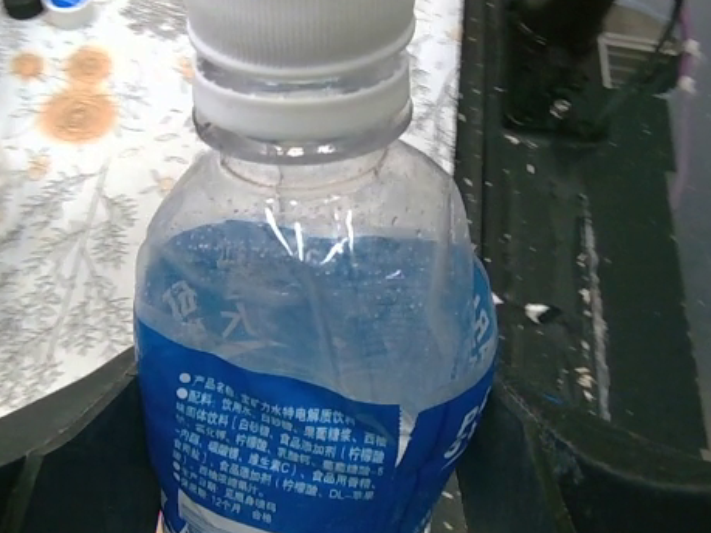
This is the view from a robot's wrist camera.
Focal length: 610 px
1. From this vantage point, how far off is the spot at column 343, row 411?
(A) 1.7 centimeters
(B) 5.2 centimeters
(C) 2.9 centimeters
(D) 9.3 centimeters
D
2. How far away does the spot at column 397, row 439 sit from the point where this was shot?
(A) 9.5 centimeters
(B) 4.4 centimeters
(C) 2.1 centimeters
A
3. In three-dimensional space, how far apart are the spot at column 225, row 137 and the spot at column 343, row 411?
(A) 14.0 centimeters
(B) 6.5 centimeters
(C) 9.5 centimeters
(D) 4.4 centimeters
D
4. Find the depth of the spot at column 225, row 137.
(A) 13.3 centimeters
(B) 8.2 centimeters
B
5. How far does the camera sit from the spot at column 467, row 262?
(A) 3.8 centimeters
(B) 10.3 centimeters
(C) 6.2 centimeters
B
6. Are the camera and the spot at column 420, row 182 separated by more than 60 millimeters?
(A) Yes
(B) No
A
